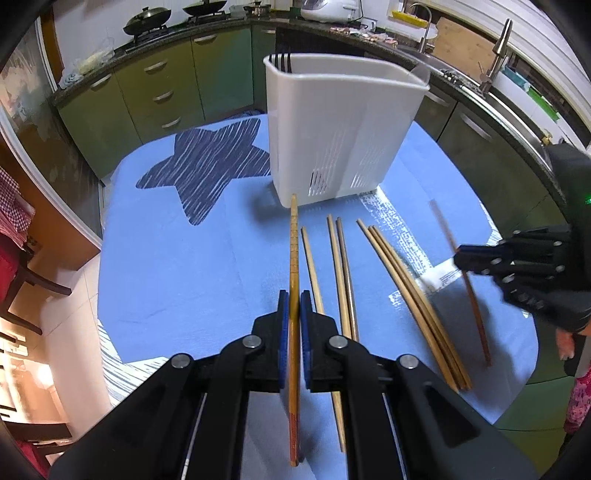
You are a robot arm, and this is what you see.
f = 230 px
Compare the depth of pixel (284,422) and pixel (358,424). Which is farther?
Answer: Pixel (284,422).
Need depth of pixel (205,160) from the camera. Use mm.
Answer: 294 millimeters.
Depth to pixel (430,158), please. Use mm.
Answer: 335 millimeters.
Estimate the distance from the camera to pixel (233,216). Use mm.
Answer: 251 millimeters.
Which of pixel (407,165) or pixel (339,51) is the shorter distance from the camera?
Answer: Pixel (407,165).
